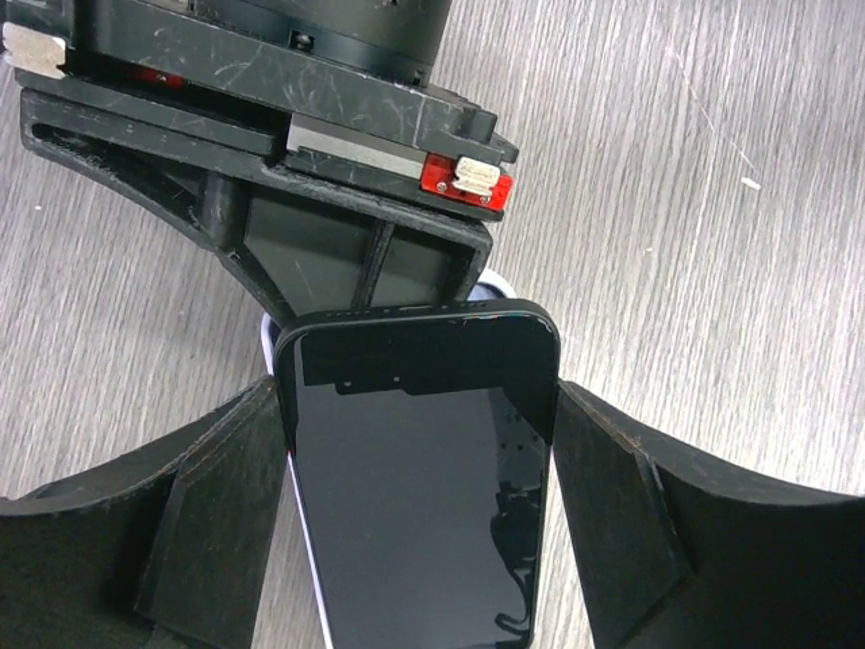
the phone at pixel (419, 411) depth (from camera): 137 mm.
